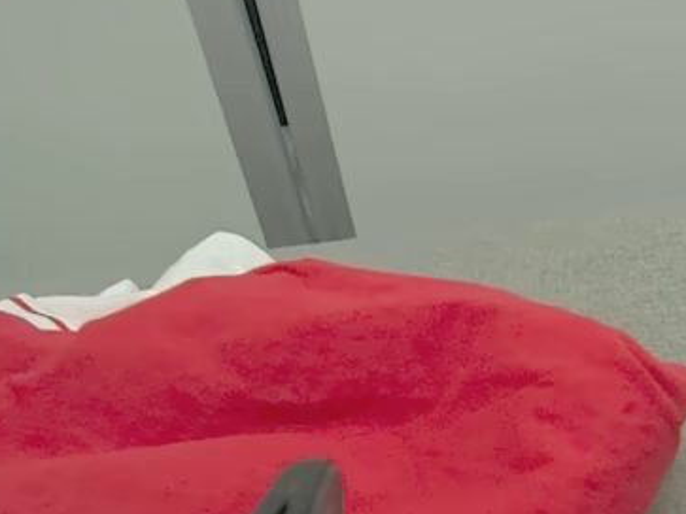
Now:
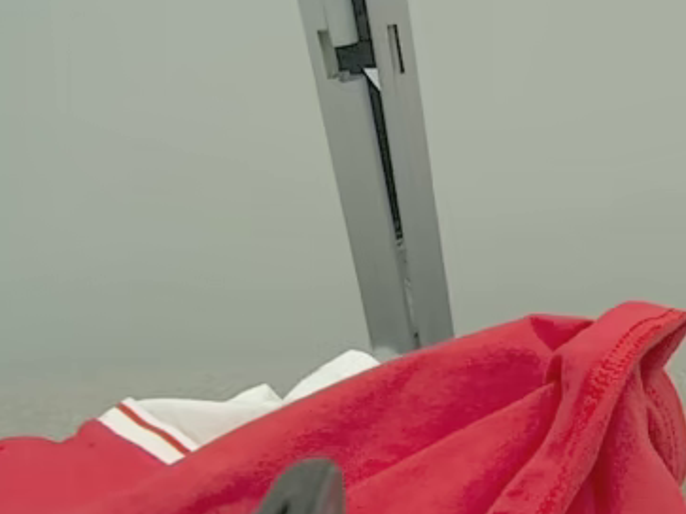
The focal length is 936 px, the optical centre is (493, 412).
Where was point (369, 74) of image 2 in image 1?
out of view
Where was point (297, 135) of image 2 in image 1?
[160, 18]
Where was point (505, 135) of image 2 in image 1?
[387, 4]
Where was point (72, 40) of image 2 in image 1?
out of view
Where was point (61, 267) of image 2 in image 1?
out of view
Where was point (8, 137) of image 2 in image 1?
out of view
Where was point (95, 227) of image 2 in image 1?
out of view
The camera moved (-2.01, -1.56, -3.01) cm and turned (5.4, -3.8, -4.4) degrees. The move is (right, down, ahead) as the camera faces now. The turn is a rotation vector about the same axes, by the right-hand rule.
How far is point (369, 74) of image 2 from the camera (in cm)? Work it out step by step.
In image 1: out of view, so can't triangulate
Depth by eye: about 70.2 cm
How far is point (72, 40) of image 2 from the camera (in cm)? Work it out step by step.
In image 1: out of view, so can't triangulate
Depth by eye: about 71.0 cm
